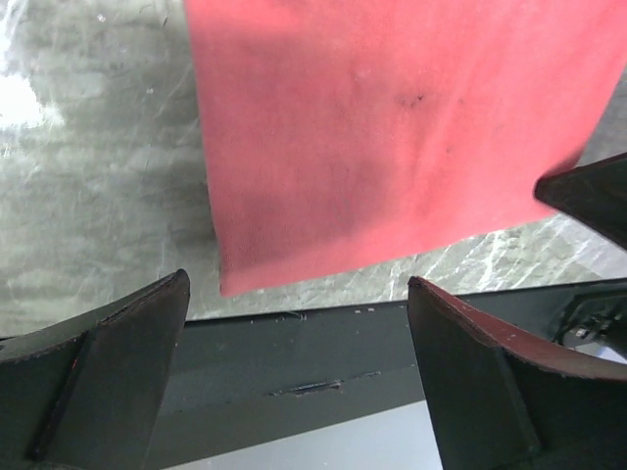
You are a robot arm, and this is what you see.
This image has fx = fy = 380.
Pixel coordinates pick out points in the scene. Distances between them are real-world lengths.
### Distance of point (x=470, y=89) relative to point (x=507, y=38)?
29 mm

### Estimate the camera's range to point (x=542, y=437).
63 mm

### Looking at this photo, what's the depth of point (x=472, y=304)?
312 mm

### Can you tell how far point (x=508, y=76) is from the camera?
206 mm

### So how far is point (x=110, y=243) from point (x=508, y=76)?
219 mm

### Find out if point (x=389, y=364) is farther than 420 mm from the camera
No

